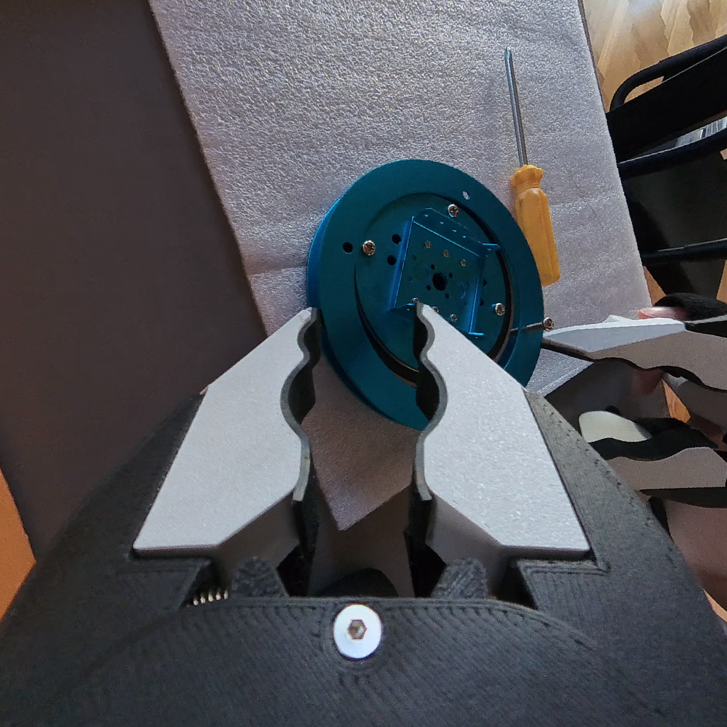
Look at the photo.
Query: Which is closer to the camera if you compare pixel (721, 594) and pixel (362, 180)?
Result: pixel (362, 180)
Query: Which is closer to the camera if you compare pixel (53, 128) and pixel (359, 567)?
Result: pixel (53, 128)
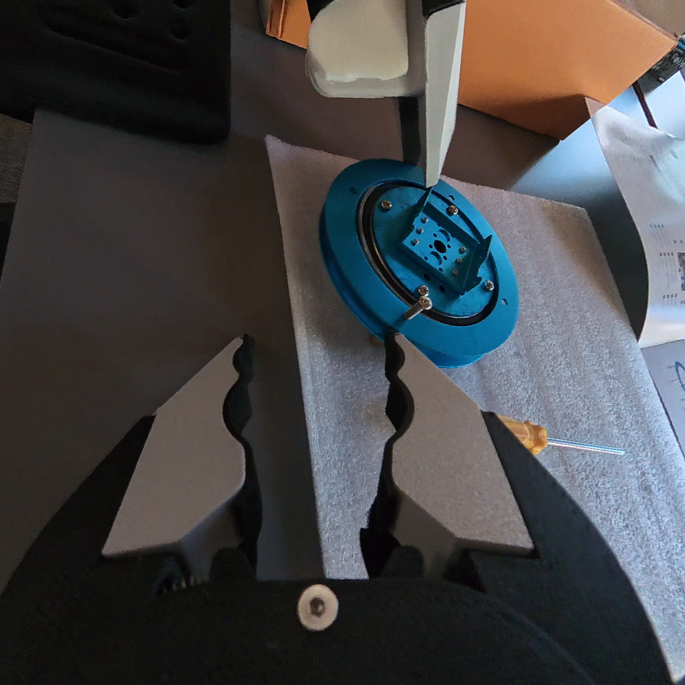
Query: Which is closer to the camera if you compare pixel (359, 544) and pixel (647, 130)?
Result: pixel (359, 544)
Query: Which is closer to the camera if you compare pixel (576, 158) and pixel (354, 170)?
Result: pixel (354, 170)
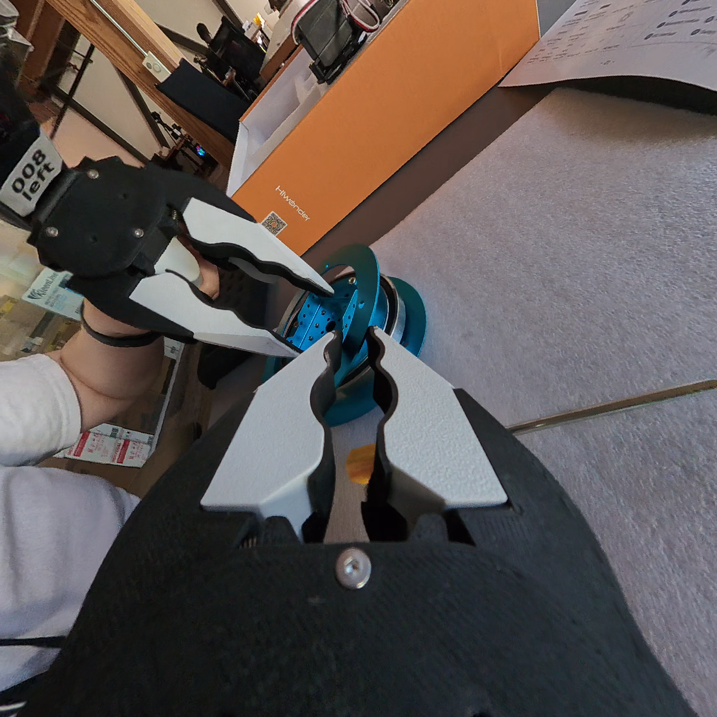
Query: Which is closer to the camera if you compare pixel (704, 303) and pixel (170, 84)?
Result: pixel (704, 303)
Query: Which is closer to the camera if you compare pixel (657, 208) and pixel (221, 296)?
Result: pixel (657, 208)
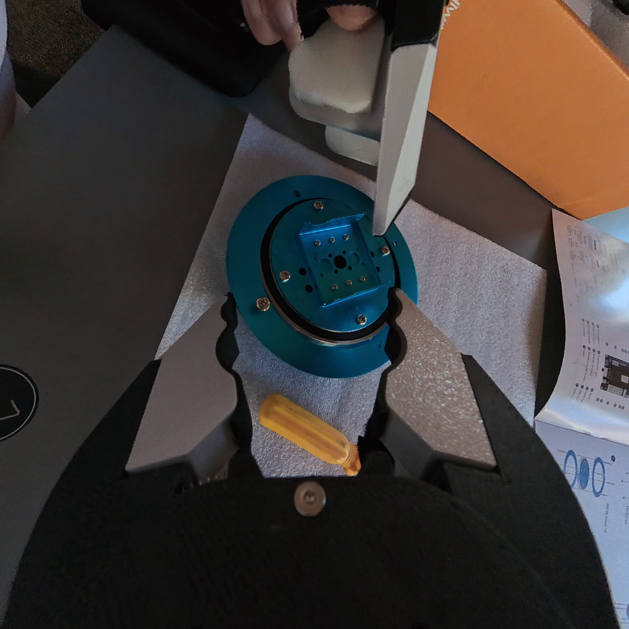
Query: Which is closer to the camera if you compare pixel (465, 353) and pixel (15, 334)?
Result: pixel (15, 334)
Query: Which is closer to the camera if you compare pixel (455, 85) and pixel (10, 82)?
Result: pixel (10, 82)
